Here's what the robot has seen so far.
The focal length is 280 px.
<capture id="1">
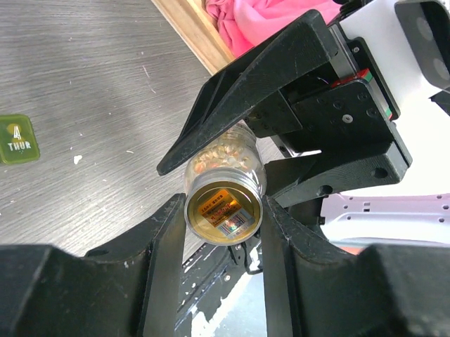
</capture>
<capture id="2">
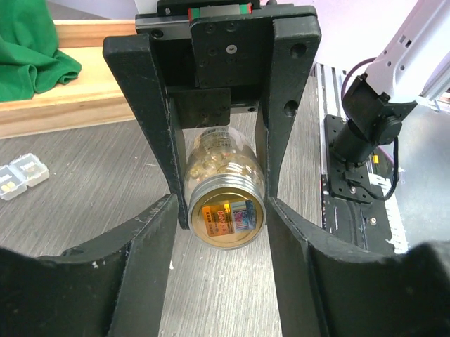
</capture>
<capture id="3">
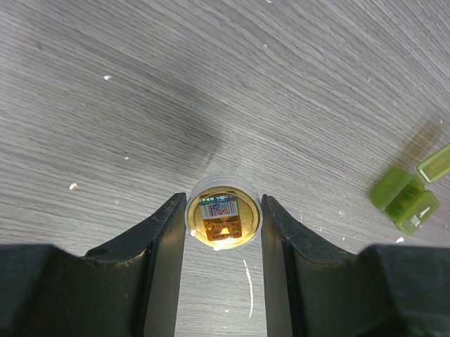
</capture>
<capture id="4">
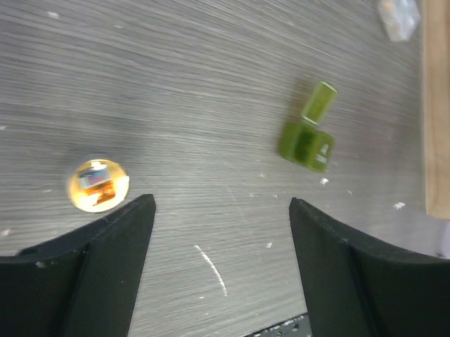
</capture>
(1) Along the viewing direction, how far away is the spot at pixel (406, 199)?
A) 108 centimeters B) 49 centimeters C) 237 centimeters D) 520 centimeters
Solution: B)
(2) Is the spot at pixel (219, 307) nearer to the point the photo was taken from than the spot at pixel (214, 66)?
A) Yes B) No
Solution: B)
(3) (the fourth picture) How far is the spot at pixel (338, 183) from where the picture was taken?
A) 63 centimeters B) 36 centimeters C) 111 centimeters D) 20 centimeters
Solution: B)
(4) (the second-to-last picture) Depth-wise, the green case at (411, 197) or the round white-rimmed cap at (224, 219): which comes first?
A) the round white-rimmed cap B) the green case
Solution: A)
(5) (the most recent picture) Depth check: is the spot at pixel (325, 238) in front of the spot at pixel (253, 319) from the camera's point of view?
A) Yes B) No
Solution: A)
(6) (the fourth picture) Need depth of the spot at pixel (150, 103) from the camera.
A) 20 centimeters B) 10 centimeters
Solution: A)
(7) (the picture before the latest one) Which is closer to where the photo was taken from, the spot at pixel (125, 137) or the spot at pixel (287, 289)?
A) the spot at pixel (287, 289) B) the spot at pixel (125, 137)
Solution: A)
